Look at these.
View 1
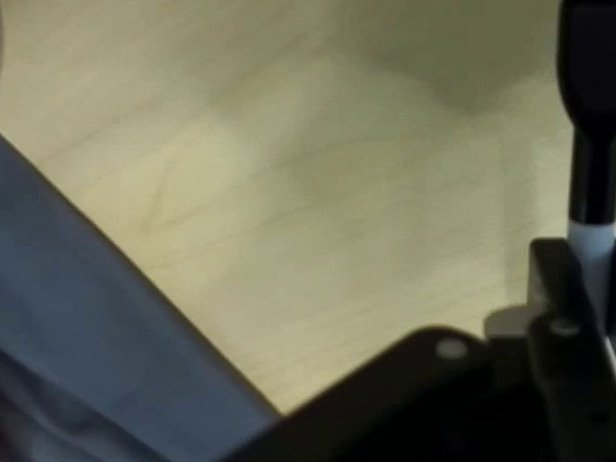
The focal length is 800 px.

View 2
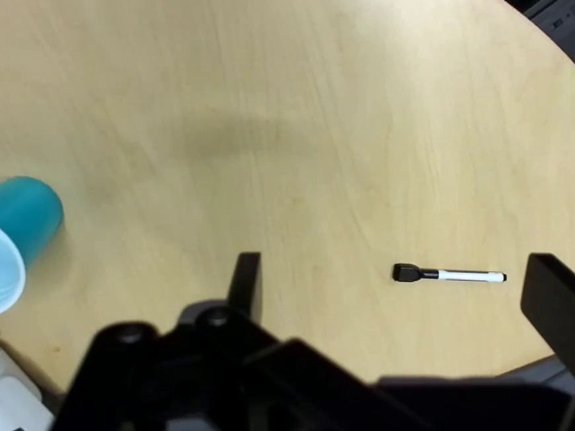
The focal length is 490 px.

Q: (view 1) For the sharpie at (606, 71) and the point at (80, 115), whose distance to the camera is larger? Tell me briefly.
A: That's the point at (80, 115).
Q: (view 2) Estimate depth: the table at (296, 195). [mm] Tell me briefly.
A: Its depth is about 485 millimetres.
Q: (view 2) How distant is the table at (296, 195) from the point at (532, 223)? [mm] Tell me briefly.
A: 252 millimetres
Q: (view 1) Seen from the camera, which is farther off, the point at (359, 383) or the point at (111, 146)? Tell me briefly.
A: I think the point at (111, 146).
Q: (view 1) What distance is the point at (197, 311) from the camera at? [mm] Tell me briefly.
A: Around 298 millimetres.
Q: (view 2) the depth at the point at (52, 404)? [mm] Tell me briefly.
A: 560 millimetres from the camera.
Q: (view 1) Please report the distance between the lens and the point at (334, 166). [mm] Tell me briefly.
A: About 263 millimetres.
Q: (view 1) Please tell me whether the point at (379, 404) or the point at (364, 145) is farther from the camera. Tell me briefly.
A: The point at (364, 145), by depth.
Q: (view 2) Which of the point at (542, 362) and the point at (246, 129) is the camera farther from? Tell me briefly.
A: The farther one is the point at (542, 362).
